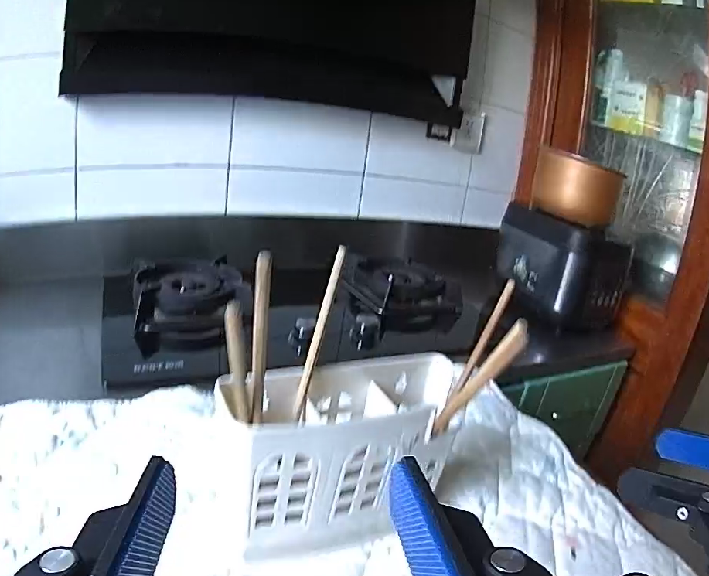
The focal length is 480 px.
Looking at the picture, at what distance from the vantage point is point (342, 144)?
1108mm

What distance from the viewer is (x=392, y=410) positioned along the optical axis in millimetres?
360

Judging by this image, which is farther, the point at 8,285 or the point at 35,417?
the point at 8,285

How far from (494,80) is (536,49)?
0.690ft

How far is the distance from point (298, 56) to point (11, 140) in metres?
0.622

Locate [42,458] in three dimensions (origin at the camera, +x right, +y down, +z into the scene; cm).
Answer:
(-30.7, 16.4, 37.6)

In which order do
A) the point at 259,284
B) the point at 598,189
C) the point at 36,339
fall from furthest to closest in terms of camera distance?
the point at 598,189 > the point at 36,339 > the point at 259,284

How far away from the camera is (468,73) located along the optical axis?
3.909 ft

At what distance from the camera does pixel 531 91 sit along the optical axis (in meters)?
1.301

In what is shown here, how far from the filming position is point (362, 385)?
0.381 meters

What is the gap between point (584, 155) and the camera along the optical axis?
4.038ft

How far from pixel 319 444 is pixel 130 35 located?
2.857 ft

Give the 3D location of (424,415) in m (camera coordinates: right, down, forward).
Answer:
(0.052, 0.091, 0.338)

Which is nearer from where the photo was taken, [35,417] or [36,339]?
[35,417]

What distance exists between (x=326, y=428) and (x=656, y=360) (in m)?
1.050

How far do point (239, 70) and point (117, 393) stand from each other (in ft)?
2.203

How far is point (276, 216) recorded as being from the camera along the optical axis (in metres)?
1.075

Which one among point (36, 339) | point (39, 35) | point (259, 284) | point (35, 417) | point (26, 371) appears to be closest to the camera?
point (259, 284)

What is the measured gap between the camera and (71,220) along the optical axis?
86.5cm

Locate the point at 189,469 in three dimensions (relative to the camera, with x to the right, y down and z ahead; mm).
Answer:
(-157, 174, 415)

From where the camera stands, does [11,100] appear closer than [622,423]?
Yes

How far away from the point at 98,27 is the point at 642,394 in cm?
144.3

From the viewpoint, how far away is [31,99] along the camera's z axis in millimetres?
752
